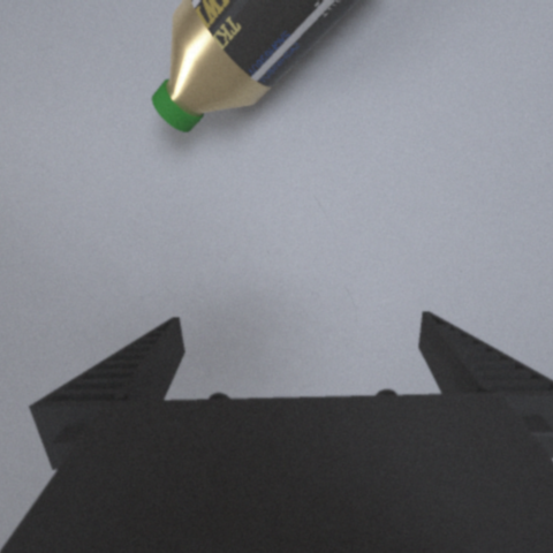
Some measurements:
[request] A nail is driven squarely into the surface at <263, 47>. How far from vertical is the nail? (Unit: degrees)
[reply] 37
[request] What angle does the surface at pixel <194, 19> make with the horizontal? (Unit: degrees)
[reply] 26
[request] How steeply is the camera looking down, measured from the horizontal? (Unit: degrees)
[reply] 54
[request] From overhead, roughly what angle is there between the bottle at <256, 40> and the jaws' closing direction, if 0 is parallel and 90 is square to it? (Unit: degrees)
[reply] 39
